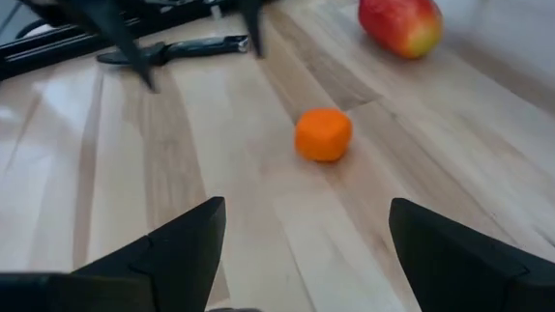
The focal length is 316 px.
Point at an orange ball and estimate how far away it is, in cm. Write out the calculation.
Location: (323, 134)
Opposite edges: (295, 134), (352, 134)
Size in the image = 352 - 295 = 57 px
Physical size ≈ 4.1 cm
Distance from the camera = focal length × physical size / size in the image = 316 × 4.1 / 57 = 22.7 cm
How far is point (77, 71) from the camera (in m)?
0.407
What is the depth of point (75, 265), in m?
0.213
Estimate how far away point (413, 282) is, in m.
0.091
